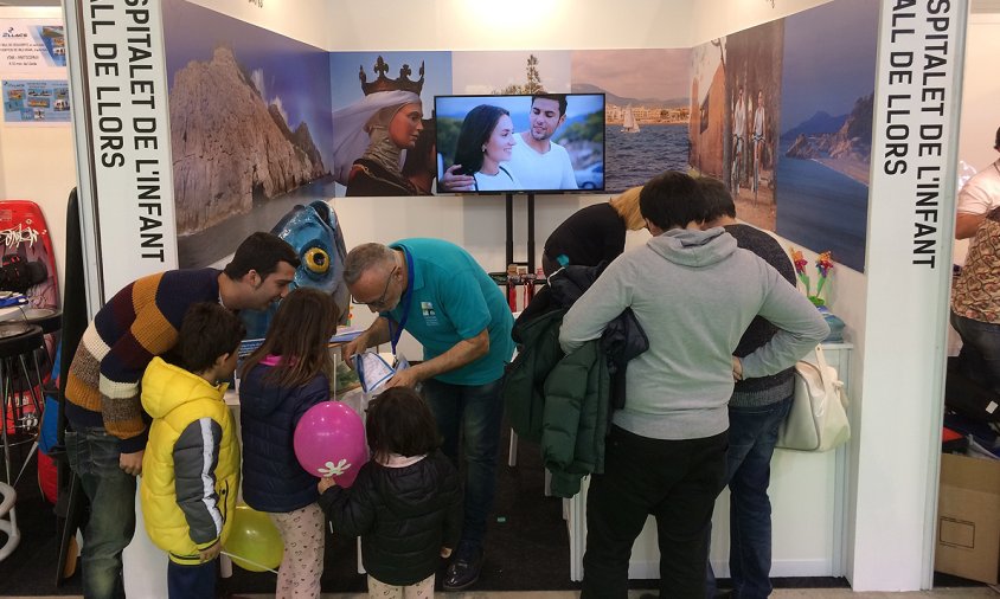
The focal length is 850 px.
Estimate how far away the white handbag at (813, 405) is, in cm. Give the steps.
Edges: (822, 346), (796, 450)
Physical span ≈ 33.9 cm
Span in pixels = √((822 − 796)² + (450 − 346)²) = 107 px
Depth = focal length × physical span ÷ span in pixels = 850 × 33.9 ÷ 107 = 269.3 cm
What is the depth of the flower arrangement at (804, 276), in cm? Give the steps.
Edges: (822, 252), (822, 308)
Physical span ≈ 20.3 cm
Span in pixels = 308 − 252 = 56 px
Depth = focal length × physical span ÷ span in pixels = 850 × 20.3 ÷ 56 = 308.1 cm
